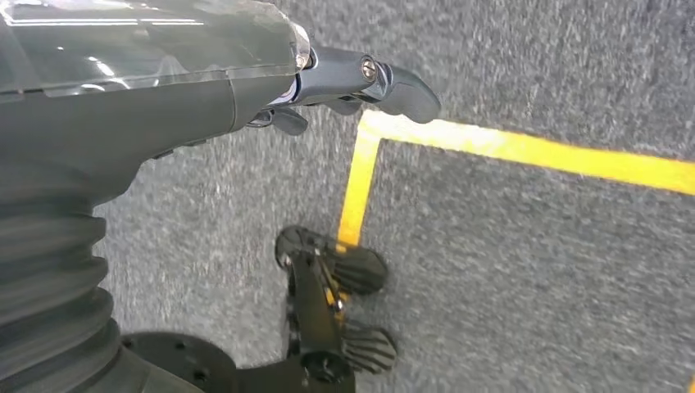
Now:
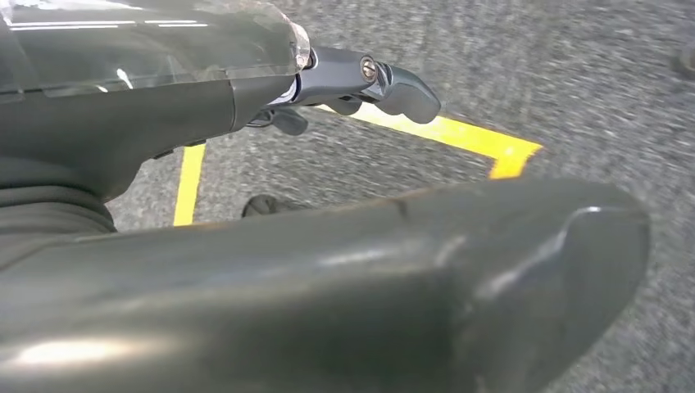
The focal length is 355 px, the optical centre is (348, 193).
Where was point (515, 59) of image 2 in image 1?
[505, 75]
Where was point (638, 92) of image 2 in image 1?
[646, 100]
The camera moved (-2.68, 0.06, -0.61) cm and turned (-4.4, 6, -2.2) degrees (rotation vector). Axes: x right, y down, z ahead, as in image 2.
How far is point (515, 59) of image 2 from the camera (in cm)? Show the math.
In image 1: (505, 75)
Lens distortion: small
With the camera's turn undone = (505, 75) rotated by (4.4, -6, 2.2) degrees = (471, 55)
Parallax in x = 471 - 515 = -44 px
Pixels from centre = 471 - 348 = 123 px
Depth = (focal length × move right - pixels from centre × move ahead) / parallax = (355 × (-2.68) - 123 × (-0.61)) / (-44) = (-951.4 - (-75.03)) / (-44) = -876.37 / (-44) = 19.9 cm
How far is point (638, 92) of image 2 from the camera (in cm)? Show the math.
In image 1: (646, 100)
Lens distortion: small
With the camera's turn undone = (646, 100) rotated by (4.4, -6, 2.2) degrees = (596, 89)
Parallax in x = 596 - 638 = -42 px
Pixels from centre = 596 - 348 = 248 px
Depth = (focal length × move right - pixels from centre × move ahead) / parallax = (355 × (-2.68) - 248 × (-0.61)) / (-42) = (-951.4 - (-151.28)) / (-42) = -800.12 / (-42) = 19.1 cm
